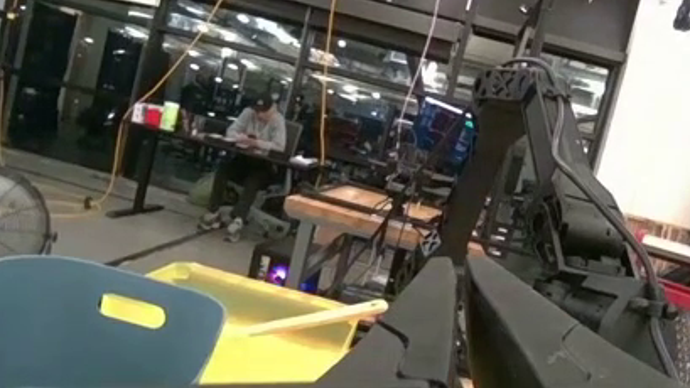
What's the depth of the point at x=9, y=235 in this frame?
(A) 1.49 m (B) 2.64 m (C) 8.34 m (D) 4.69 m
(B)
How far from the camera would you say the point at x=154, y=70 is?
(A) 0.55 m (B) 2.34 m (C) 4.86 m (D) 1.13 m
(C)
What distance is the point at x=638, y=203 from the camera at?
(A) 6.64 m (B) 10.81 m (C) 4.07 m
(C)
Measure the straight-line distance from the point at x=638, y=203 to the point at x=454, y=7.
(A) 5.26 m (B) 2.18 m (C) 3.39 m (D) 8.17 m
(B)
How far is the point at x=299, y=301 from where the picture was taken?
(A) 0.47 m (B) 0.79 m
(B)
